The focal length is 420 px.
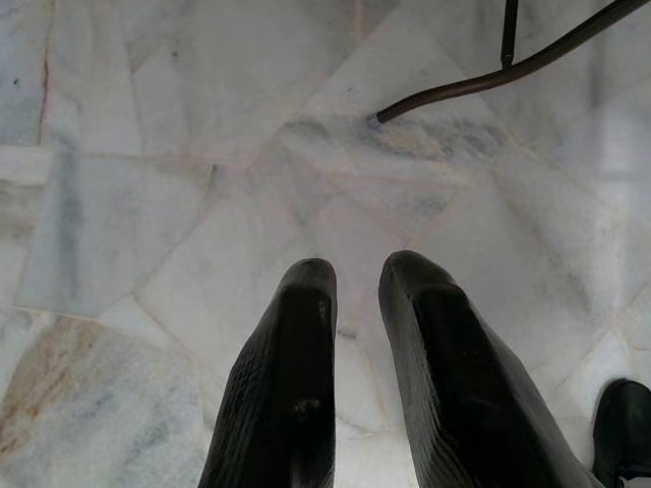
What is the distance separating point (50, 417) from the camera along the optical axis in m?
0.739

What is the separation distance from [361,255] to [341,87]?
338mm

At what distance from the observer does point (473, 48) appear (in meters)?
0.773

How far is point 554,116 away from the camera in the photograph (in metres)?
0.713

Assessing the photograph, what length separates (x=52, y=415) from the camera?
2.424 ft

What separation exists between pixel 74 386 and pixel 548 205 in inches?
35.03

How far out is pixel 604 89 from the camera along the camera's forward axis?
710 mm

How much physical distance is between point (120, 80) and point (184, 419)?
0.697m

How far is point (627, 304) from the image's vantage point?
0.633 m

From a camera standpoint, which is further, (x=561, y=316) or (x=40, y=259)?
(x=40, y=259)

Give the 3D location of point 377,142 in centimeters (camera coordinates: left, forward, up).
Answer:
(-9.1, 75.3, 18.4)

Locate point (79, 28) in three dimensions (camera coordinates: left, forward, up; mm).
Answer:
(549, 906, 476)

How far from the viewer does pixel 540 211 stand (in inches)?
26.84

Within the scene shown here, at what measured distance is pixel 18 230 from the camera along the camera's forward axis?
839mm

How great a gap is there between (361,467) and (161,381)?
36.9 centimetres

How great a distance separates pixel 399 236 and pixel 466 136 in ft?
0.710

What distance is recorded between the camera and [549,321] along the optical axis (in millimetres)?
644

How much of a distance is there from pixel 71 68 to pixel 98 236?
39.1 cm

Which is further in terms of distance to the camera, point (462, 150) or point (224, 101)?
point (224, 101)

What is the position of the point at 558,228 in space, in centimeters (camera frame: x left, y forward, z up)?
(-37.9, 67.2, 2.5)
